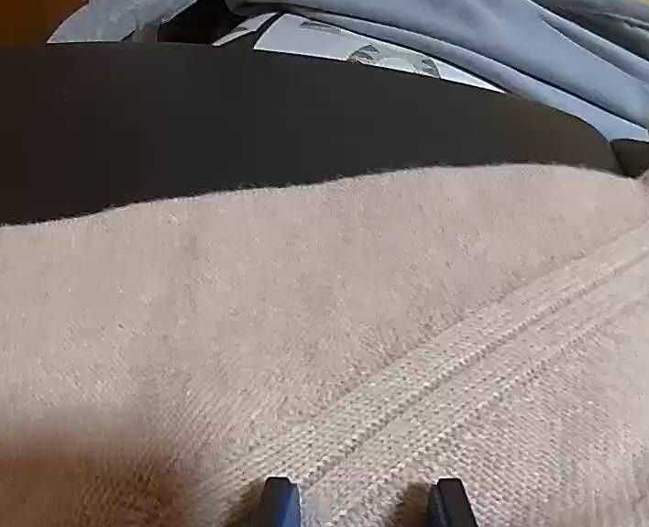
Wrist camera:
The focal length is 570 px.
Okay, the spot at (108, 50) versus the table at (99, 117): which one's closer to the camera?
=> the table at (99, 117)
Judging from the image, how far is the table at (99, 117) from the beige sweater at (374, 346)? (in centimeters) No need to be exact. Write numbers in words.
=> twenty centimetres
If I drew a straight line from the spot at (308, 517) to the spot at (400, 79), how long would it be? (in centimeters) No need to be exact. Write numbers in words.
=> twenty-eight centimetres
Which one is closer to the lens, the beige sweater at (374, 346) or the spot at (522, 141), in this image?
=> the beige sweater at (374, 346)
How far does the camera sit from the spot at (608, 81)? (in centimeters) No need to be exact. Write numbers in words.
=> fifty-five centimetres
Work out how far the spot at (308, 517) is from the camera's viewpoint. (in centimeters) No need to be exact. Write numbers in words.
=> twelve centimetres
